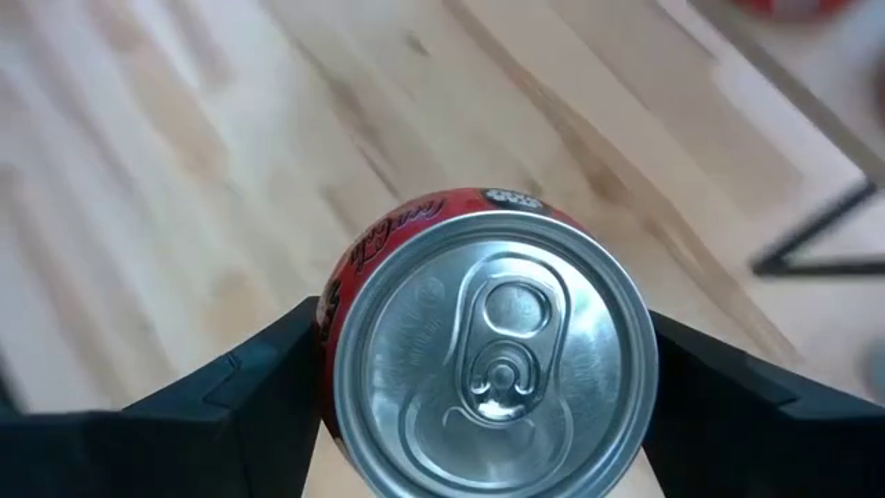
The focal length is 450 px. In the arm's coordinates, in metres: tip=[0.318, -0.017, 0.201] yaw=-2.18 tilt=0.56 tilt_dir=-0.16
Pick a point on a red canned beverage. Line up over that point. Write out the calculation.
Red canned beverage: pixel (490, 375)
Going straight down, the gripper lands at: (482, 321)
Offset right in the picture ≈ 0.008 m
Offset up in the picture ≈ -0.008 m
Picture right, in the arm's axes = (cos(yaw), sin(yaw)) = (cos(-2.18), sin(-2.18)) = (-0.572, -0.820)
Picture up, in the arm's axes = (-sin(yaw), cos(yaw)) = (0.820, -0.572)
Move = offset right × picture right + offset up × picture up = 0.008 × (-0.572, -0.820) + (-0.008) × (0.820, -0.572) = (-0.011, -0.002) m
Target = tip + move = (0.318, -0.017) + (-0.011, -0.002) = (0.307, -0.019) m
Distance to move = √((-0.011)² + (-0.002)²) = 0.011 m
Lined up to begin with (within 0.02 m)? 0.011 < 0.02, so yes
